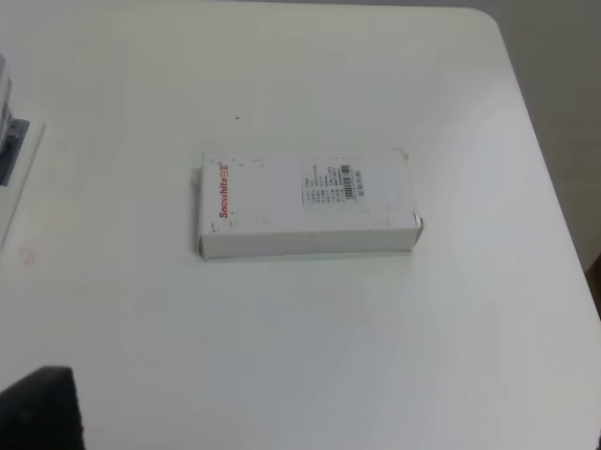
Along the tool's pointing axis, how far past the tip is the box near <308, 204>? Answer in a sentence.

The remaining forward travel before the fingers are even with the box near <308, 204> is 32.6 cm.

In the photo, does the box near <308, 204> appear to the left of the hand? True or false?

true

